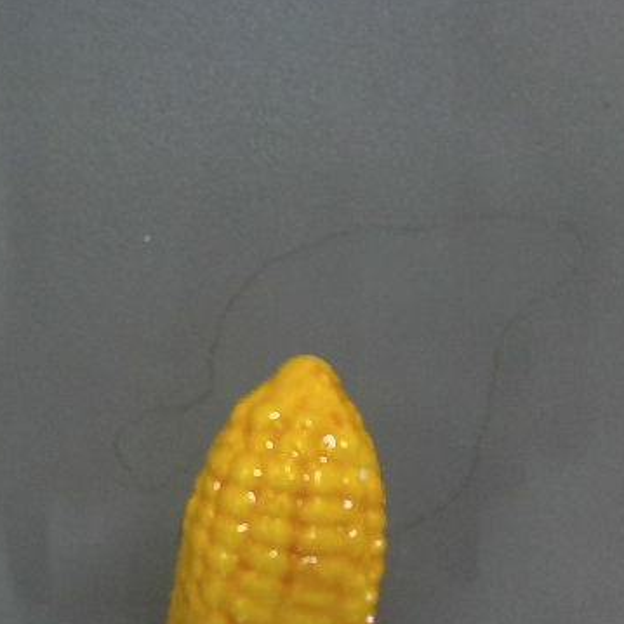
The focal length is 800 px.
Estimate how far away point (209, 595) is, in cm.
14.0
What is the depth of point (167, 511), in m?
0.181
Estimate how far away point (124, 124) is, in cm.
17.4
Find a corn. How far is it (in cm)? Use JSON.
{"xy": [280, 553], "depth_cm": 13.7}
